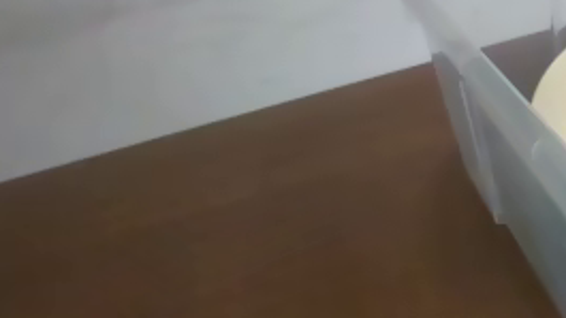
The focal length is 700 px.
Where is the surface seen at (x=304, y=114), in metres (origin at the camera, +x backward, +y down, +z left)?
(-0.600, -0.038, -0.020)

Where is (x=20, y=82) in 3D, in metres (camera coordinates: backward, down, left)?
(-0.651, -0.069, 0.233)

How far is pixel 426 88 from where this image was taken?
1.881 ft

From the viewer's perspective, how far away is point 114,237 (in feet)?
1.698

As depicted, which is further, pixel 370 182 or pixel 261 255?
pixel 370 182

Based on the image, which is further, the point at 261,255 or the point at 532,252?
the point at 261,255

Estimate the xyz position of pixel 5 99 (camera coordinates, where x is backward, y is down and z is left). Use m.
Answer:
(-0.659, -0.054, 0.249)

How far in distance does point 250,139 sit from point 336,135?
8.0cm

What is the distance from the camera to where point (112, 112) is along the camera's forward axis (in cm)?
66.3

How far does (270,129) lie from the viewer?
595 millimetres

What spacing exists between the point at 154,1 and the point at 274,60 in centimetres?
11.4

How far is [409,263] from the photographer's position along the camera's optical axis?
0.385 meters

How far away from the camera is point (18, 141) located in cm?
68.0

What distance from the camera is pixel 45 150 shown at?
68.3cm

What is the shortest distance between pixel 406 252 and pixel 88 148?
0.387 m

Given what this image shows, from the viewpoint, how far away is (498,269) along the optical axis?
35.7 centimetres

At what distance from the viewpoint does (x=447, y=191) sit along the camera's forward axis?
1.421 ft

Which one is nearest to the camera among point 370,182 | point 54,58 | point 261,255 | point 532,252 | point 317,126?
point 532,252

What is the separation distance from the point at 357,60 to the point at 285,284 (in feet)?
0.941

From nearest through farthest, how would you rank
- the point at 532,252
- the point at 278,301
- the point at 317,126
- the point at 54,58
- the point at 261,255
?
the point at 532,252
the point at 278,301
the point at 261,255
the point at 317,126
the point at 54,58

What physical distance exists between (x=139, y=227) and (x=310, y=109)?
0.179 metres

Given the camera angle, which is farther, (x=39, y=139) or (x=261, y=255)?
(x=39, y=139)

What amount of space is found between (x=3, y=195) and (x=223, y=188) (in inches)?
9.62
